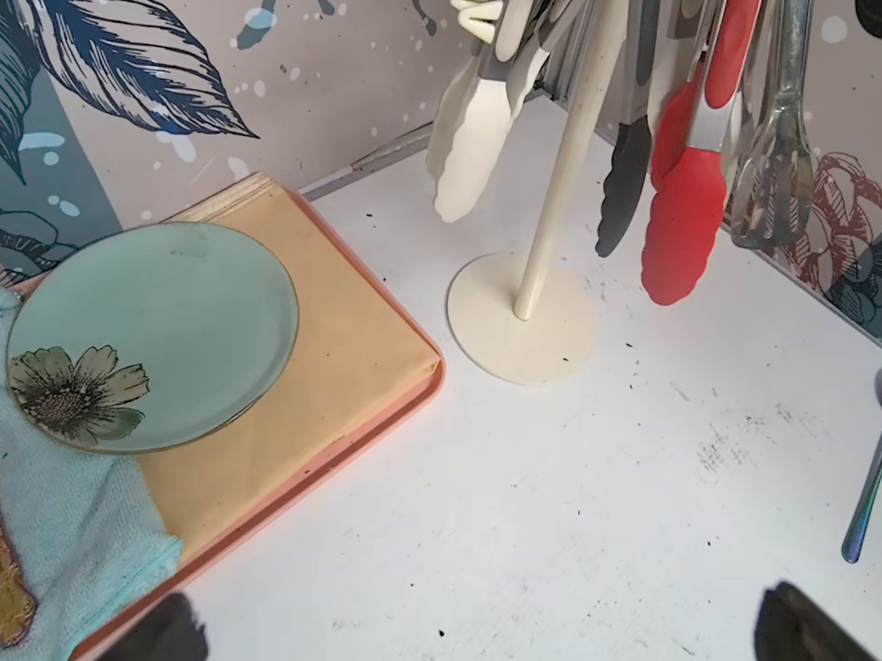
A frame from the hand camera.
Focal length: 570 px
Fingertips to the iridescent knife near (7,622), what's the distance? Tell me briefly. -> 365 mm, roughly.
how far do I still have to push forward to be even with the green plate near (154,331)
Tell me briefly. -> Around 321 mm forward.
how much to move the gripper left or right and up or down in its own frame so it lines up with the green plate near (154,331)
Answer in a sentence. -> Move the gripper 245 mm to the left and 140 mm down.
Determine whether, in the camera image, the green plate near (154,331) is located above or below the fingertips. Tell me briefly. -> In the camera image, the green plate near (154,331) is above the fingertips.
